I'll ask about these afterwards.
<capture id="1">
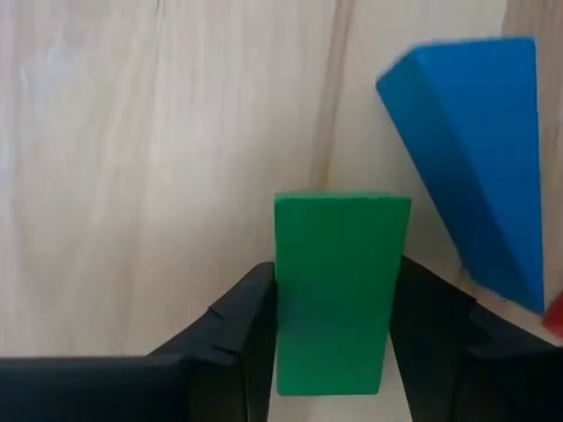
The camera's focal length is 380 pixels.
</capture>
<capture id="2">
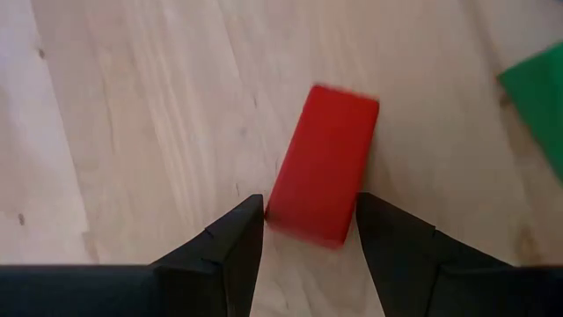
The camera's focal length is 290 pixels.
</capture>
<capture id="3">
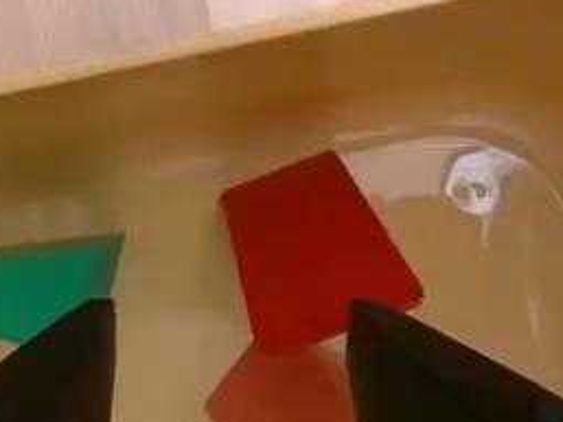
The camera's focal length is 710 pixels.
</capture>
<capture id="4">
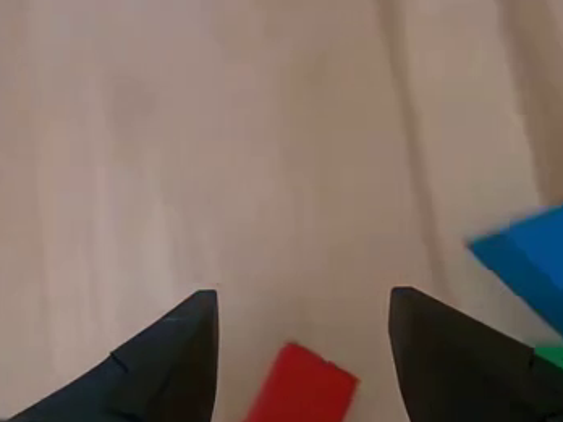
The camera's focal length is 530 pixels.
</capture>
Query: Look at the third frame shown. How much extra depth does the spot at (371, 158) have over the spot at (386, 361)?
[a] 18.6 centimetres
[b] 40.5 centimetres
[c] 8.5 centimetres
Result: c
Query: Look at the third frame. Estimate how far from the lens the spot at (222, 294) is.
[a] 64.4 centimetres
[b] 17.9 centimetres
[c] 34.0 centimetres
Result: b
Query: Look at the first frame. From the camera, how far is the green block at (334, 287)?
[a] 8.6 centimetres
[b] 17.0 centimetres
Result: a
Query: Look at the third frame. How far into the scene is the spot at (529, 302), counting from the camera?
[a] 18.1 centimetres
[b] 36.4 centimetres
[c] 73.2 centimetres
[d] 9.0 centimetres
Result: a
